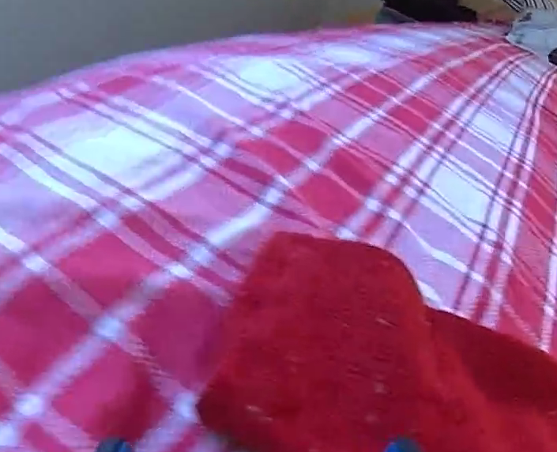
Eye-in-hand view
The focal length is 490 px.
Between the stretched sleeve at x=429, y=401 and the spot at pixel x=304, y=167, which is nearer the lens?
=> the stretched sleeve at x=429, y=401
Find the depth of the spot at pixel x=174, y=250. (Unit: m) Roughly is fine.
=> 0.18 meters
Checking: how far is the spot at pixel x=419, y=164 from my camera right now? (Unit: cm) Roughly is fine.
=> 30 centimeters
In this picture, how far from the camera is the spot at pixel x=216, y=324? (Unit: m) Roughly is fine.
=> 0.16 meters
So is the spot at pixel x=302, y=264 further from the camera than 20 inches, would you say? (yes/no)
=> no
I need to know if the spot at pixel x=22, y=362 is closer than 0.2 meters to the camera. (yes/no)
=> yes
